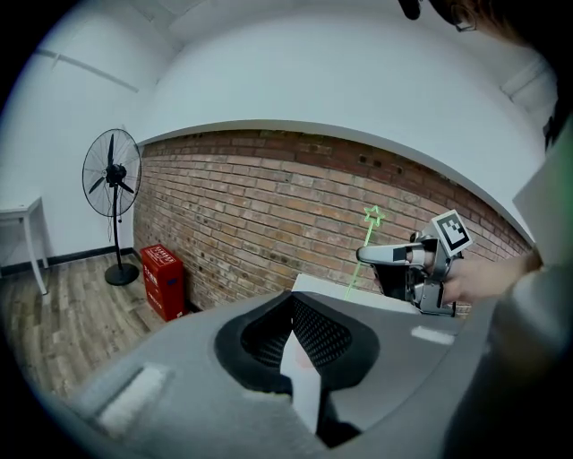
### How far is the surface at (x=295, y=130) from me, looking through this camera?
[A] 40 in
[B] 128 in
[C] 23 in
[D] 72 in
[C] 23 in

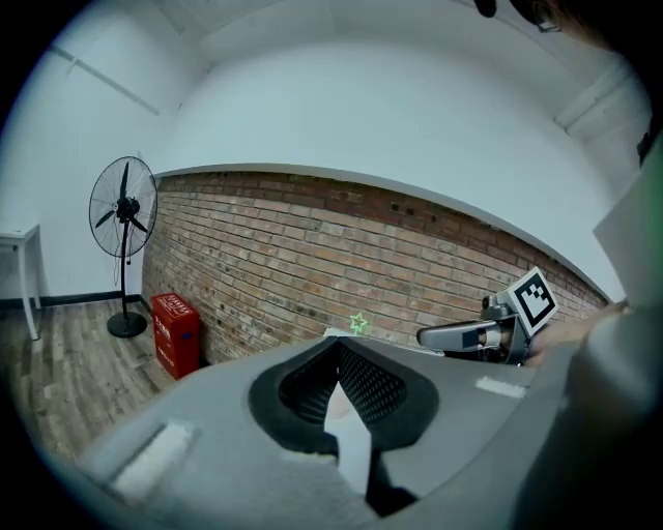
### How far is the surface at (x=450, y=329) from me, looking through this camera?
[A] 6 in
[B] 10 in
[A] 6 in

